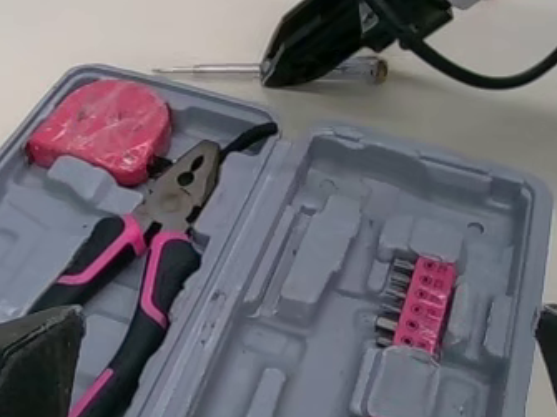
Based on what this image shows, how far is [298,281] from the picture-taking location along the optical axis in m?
0.267

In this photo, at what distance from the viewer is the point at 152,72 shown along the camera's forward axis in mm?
373

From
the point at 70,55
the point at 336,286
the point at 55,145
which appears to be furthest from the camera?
the point at 70,55

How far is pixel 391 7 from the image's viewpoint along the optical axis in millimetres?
312

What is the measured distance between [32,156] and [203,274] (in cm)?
11.3

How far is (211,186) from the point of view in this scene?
30.3cm

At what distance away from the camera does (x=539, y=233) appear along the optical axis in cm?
28.4

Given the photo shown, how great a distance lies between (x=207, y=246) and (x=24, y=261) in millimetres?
78

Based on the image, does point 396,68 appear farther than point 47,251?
Yes

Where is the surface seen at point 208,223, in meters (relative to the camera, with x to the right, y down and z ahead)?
(-0.030, 0.007, 0.285)

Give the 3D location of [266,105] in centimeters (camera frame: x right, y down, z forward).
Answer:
(-0.6, -5.5, 35.7)

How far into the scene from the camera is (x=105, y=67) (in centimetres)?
34.6

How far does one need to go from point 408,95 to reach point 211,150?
4.70 inches

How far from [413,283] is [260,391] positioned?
0.077m

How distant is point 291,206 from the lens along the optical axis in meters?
0.293

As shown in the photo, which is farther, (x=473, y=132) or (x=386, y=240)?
(x=473, y=132)

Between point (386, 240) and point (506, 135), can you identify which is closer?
point (386, 240)

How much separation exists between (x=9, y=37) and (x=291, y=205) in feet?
0.710

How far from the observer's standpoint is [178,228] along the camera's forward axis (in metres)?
0.283

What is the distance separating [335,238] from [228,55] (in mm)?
153

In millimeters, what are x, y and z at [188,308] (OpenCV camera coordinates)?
(-35, 39, 256)

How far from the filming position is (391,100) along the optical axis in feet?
1.193

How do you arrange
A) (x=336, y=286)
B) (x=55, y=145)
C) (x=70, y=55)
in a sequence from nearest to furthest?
(x=336, y=286) < (x=55, y=145) < (x=70, y=55)
